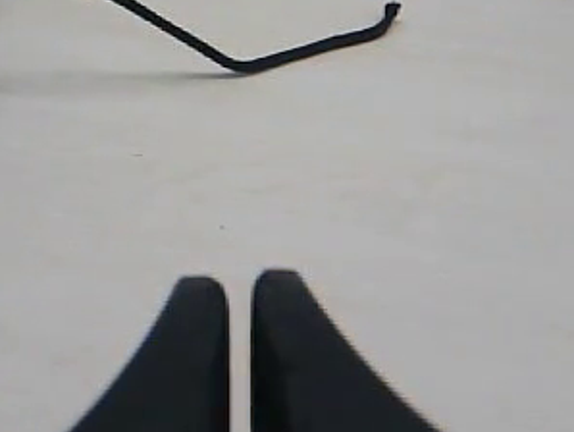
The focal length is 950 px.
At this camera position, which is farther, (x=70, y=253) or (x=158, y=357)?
(x=70, y=253)

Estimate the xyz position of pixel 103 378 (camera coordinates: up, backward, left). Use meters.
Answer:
(-0.057, -0.337, 0.065)

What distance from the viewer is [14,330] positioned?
346mm

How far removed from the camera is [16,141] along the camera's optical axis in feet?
1.417

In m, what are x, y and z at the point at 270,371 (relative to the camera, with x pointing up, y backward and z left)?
(-0.015, -0.096, 0.002)

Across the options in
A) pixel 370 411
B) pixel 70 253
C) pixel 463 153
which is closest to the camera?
pixel 370 411

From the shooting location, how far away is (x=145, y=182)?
0.426m

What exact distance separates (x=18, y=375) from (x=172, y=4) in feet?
0.976

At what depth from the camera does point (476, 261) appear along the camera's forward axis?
42.4cm

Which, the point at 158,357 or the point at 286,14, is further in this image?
the point at 286,14

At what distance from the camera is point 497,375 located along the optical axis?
0.374 m

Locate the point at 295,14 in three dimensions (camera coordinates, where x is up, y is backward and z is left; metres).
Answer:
(0.125, -0.582, -0.006)

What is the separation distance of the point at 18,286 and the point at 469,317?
17.9 centimetres

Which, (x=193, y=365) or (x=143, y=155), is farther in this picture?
(x=143, y=155)

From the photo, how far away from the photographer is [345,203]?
0.440 meters

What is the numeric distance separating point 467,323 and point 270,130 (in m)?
0.143

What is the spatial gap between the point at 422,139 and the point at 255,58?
105 mm

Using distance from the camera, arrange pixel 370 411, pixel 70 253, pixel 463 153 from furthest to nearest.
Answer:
1. pixel 463 153
2. pixel 70 253
3. pixel 370 411

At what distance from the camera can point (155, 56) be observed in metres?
0.513

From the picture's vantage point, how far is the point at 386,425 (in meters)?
0.082

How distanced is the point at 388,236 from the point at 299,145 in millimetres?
72

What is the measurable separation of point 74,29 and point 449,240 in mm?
241

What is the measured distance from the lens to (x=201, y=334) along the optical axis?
0.324 ft
